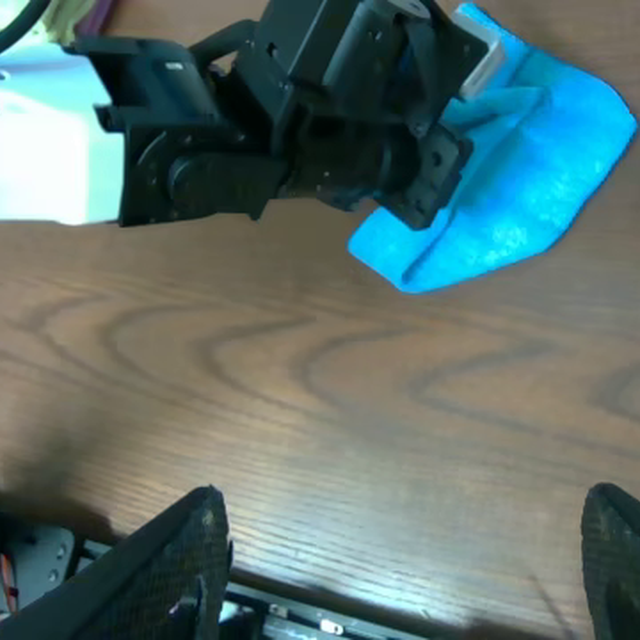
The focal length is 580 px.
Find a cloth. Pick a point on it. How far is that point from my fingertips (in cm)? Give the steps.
Where the fingertips would meet: at (395, 529), depth ≈ 9.5 cm
Cloth: at (550, 125), depth ≈ 46.6 cm
Forward = object depth - fingertip depth = 46.6 - 9.5 = 37.1 cm
Right of the fingertips ≈ 12.5 cm
Down from the fingertips ≈ -19.0 cm
Straight-line distance = √(forward² + right² + down²) = √(37.1² + 12.5² + (-19.0)²) = 43.5 cm
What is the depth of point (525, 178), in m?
0.462
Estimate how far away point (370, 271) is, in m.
0.484
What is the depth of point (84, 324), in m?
0.553
